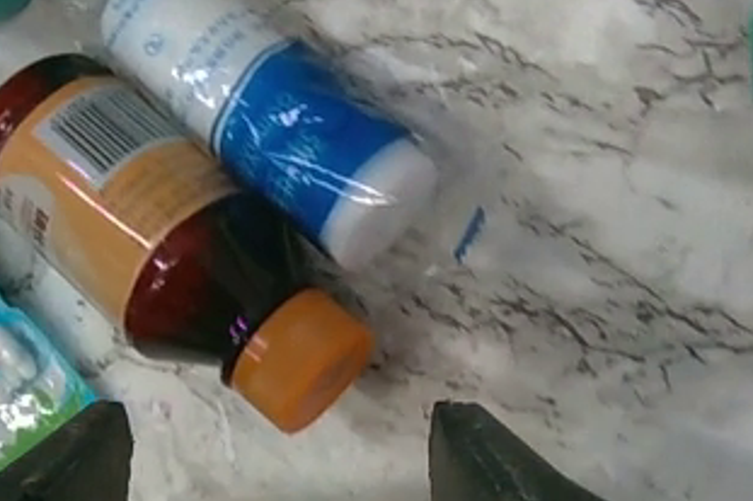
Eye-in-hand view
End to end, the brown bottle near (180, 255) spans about 10 cm.
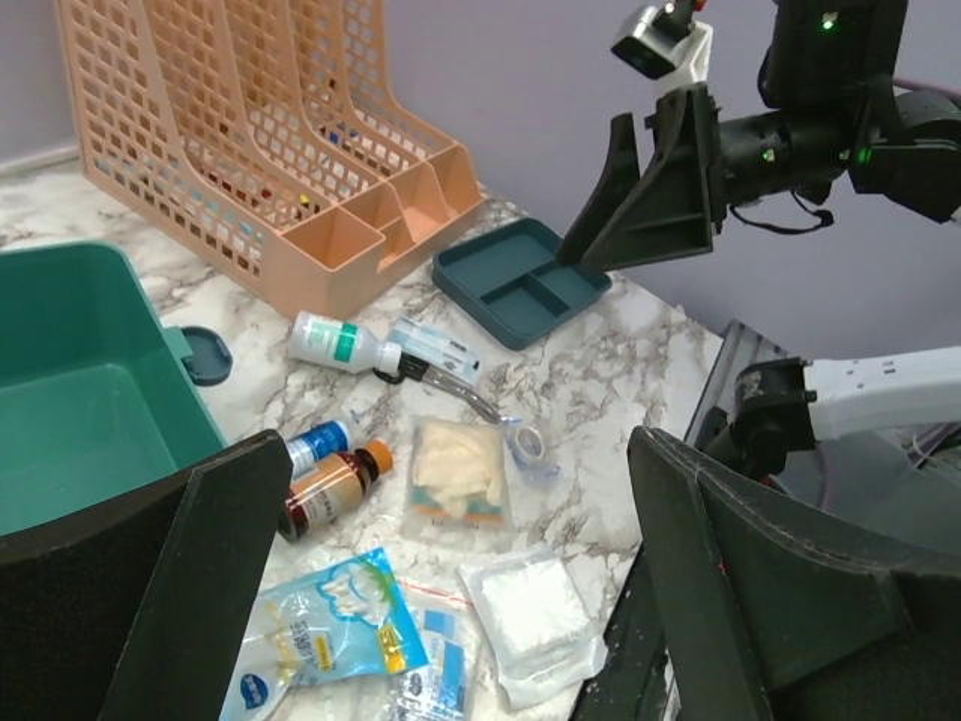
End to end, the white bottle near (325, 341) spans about 10 cm.
